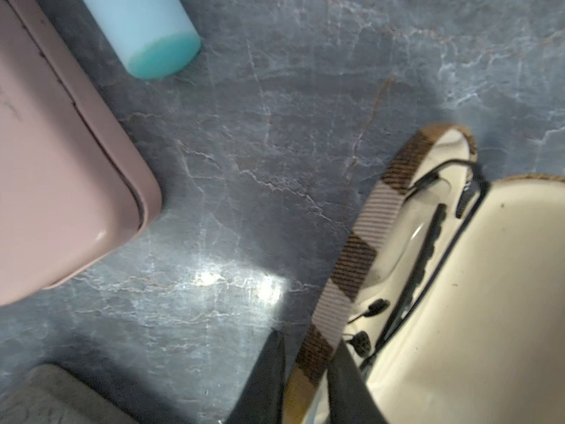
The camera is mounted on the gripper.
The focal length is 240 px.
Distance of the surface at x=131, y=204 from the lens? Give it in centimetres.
8.8 cm
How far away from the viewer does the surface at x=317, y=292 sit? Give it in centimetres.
12.0 cm
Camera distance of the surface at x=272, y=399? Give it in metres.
0.066 m
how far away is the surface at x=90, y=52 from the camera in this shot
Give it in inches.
3.7 in
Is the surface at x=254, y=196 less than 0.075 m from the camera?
Nope
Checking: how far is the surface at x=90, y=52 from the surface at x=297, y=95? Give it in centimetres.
7.9 cm
